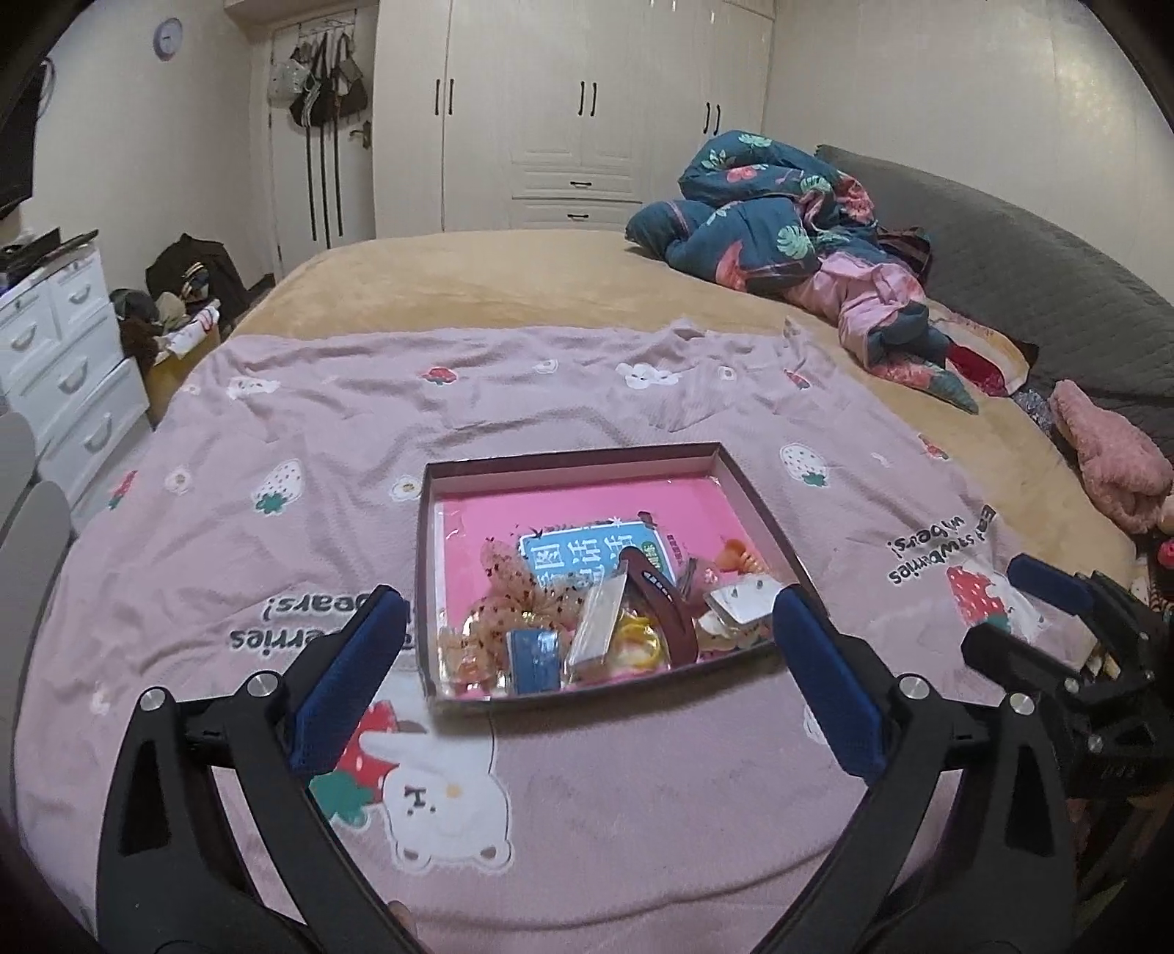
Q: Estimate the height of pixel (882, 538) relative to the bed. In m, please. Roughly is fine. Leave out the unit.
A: 0.00
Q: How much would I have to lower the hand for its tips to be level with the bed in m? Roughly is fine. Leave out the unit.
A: 0.19
